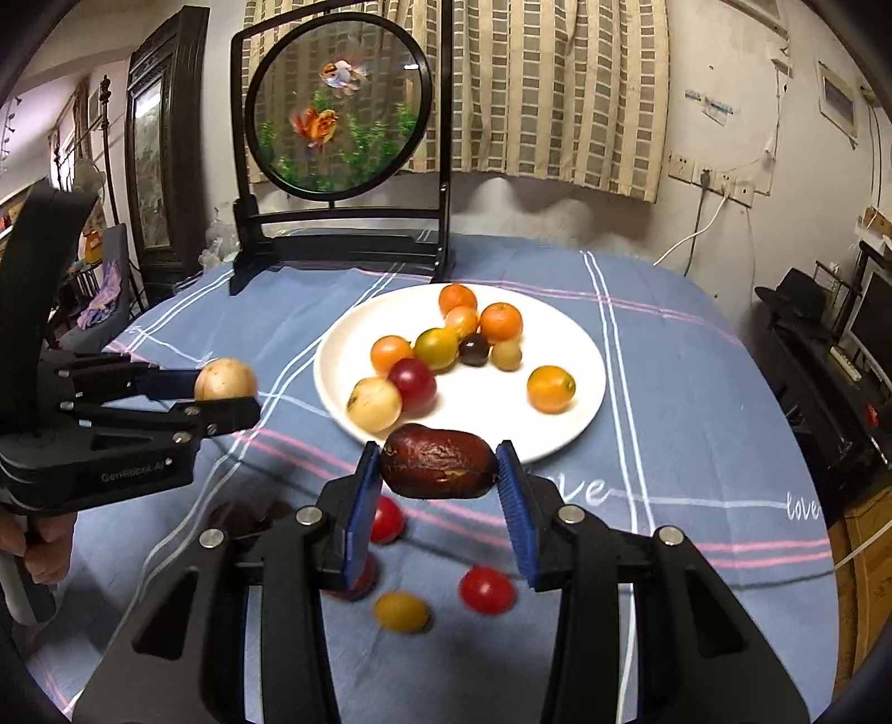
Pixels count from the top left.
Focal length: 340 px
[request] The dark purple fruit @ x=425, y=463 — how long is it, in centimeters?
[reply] About 3.7 cm.
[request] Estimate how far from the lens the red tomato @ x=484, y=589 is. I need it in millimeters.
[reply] 148 mm from the camera.
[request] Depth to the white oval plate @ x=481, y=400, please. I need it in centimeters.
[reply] Depth: 28.9 cm.
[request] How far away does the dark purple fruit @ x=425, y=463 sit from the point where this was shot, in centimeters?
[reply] Somewhere near 10.2 cm.
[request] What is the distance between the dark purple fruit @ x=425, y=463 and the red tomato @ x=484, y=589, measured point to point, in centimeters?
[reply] About 10.1 cm apart.
